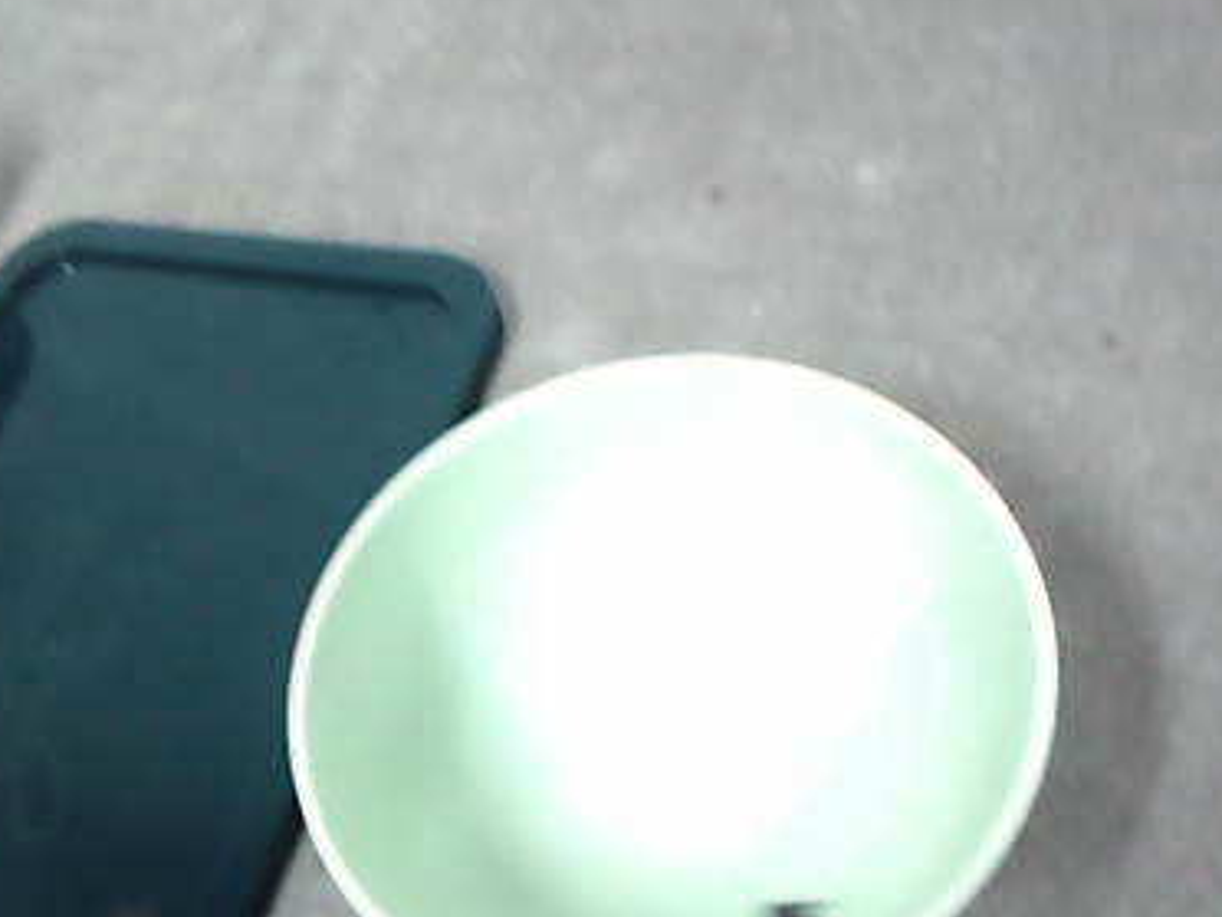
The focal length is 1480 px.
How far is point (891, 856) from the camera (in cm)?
27.5
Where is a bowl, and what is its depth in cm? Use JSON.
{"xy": [681, 652], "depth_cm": 33.1}
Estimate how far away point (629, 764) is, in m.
0.321
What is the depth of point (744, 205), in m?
0.387
